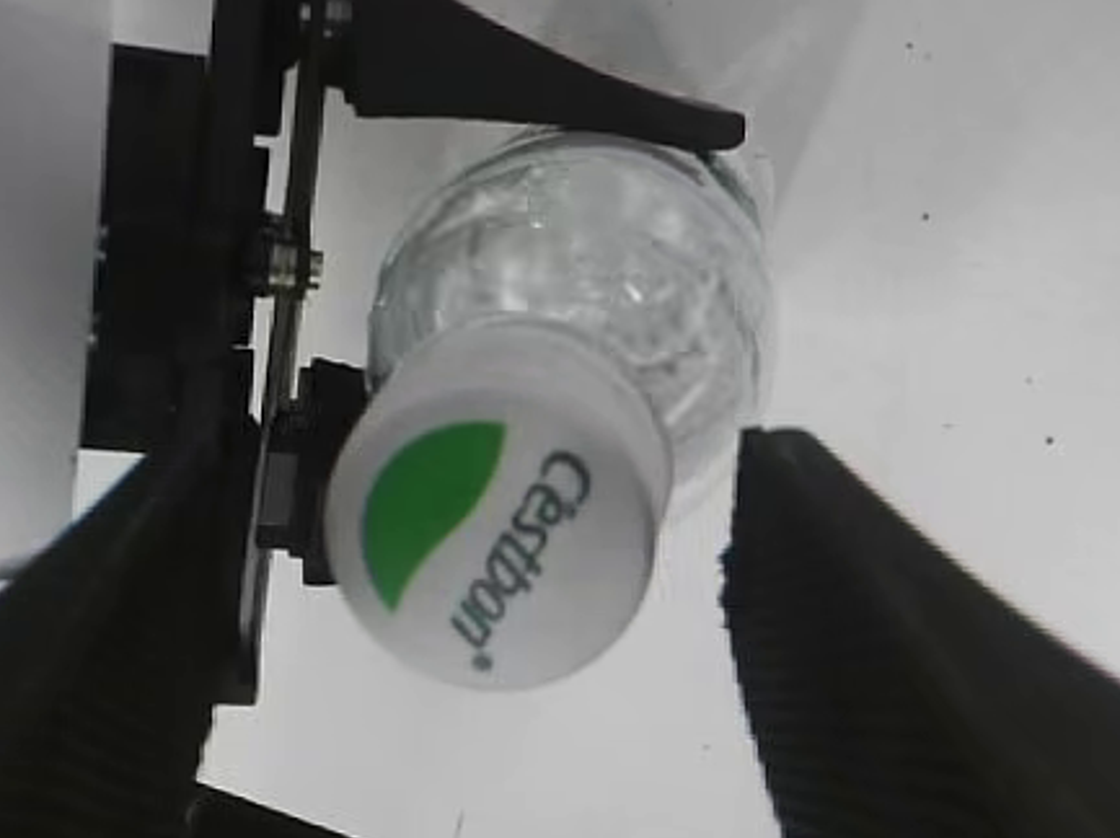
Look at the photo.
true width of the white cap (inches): 1.3
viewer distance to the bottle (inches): 4.9
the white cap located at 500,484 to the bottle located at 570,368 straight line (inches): 0.5
